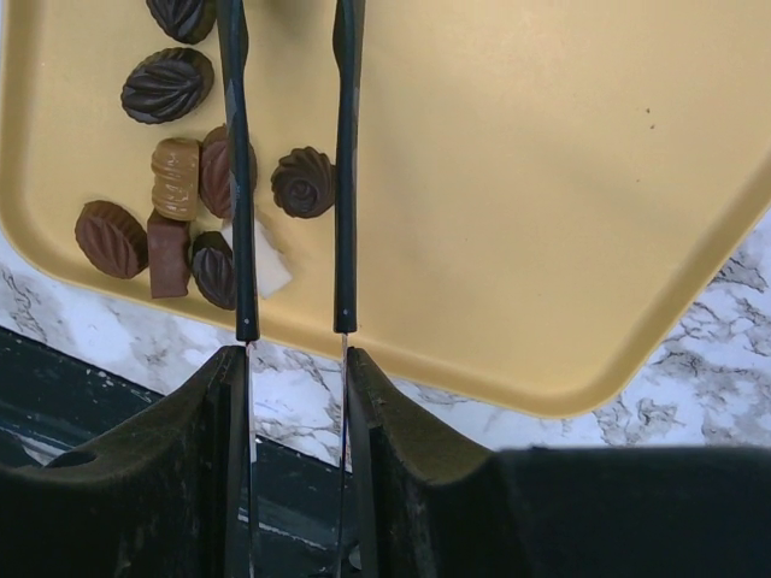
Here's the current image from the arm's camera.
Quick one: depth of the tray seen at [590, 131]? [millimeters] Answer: 212 mm
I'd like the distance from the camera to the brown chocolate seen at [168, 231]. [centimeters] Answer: 21.2 cm
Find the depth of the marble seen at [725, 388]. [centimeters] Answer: 28.3 cm
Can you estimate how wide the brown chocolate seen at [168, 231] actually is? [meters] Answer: 0.016 m
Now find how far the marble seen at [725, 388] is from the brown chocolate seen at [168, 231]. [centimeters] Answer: 30.3 cm
